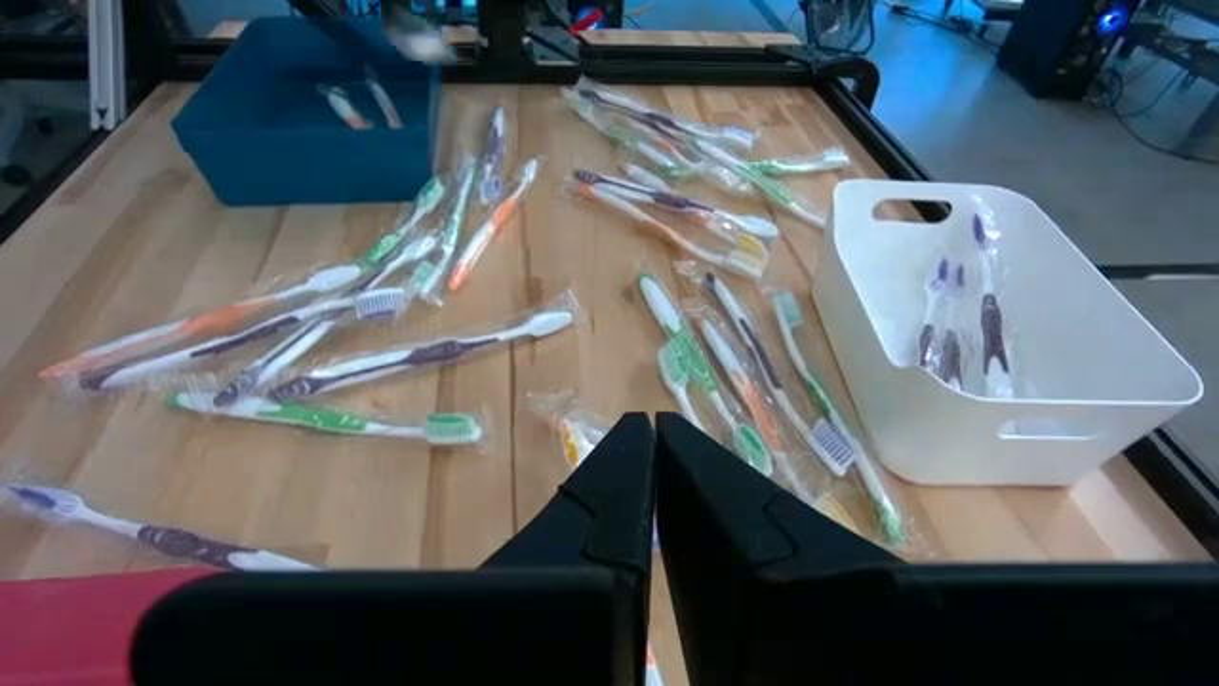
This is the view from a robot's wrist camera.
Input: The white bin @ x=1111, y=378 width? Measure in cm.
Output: 21.0
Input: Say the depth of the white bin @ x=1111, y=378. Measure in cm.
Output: 32.6
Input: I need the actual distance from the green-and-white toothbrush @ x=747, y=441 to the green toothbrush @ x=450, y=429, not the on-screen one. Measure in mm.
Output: 163
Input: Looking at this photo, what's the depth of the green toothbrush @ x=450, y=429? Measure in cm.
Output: 33.7
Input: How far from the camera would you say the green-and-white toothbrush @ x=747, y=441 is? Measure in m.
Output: 0.342
